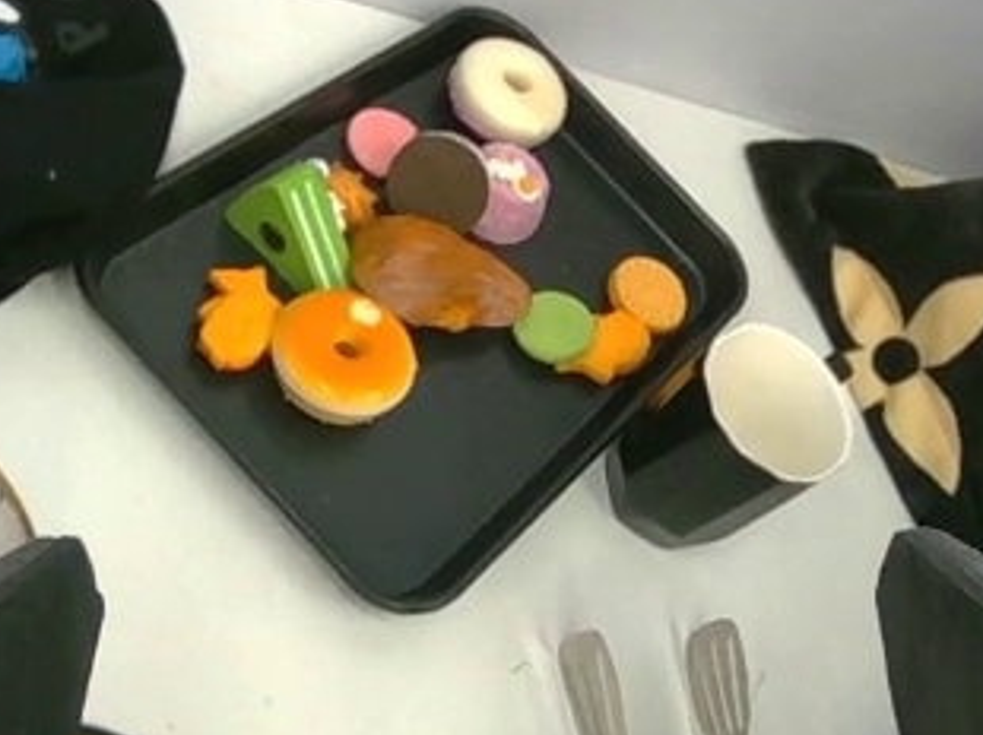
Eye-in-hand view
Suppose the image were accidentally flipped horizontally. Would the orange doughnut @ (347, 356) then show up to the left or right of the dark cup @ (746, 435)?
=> right
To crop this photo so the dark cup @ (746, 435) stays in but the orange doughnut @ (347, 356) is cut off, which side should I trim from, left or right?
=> left
